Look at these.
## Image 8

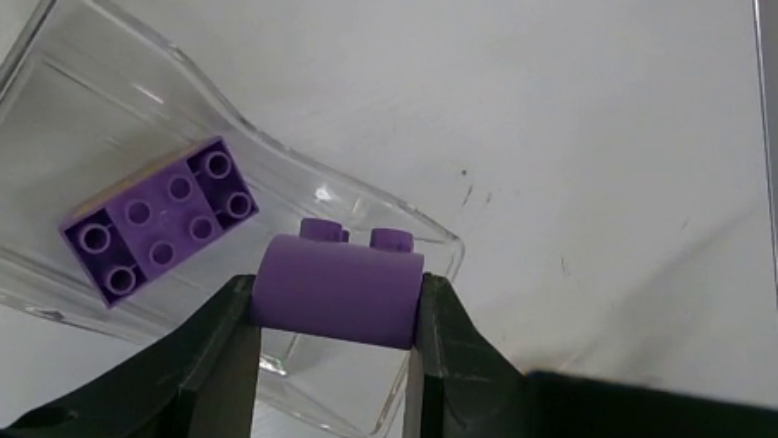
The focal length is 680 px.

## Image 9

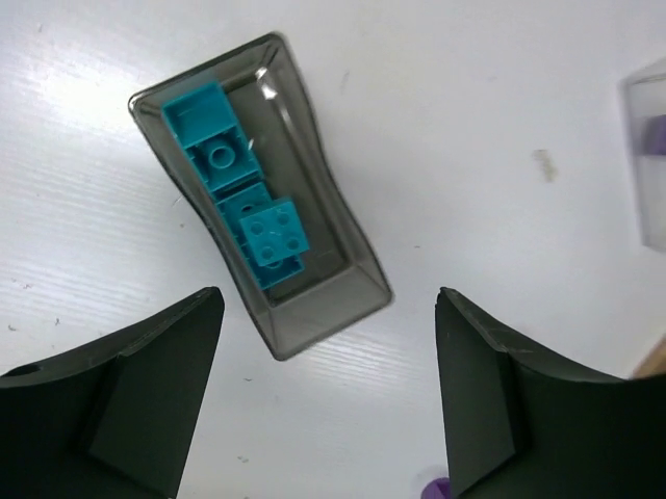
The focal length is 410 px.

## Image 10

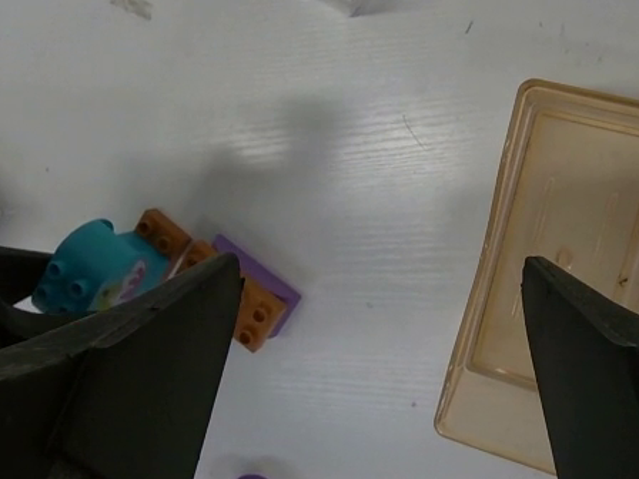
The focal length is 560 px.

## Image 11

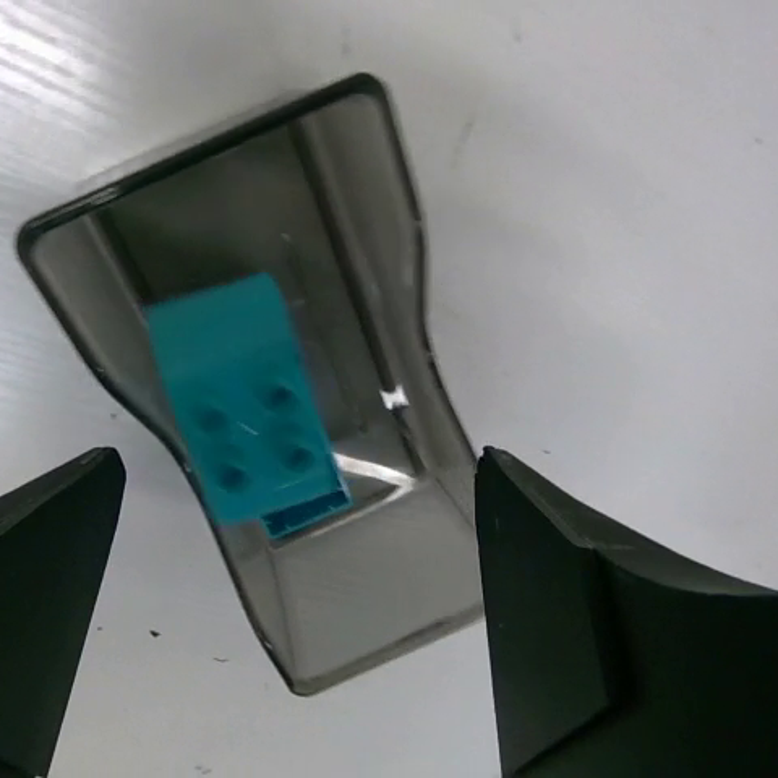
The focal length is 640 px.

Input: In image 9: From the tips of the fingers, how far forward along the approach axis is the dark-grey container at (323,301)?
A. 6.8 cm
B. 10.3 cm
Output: A.
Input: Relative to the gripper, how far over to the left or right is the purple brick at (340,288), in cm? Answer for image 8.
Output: right by 0.7 cm
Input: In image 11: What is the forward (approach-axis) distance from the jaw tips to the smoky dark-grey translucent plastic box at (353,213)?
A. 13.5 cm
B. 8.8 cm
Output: B.
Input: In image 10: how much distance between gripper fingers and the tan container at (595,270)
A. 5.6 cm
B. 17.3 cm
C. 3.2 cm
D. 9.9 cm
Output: B.
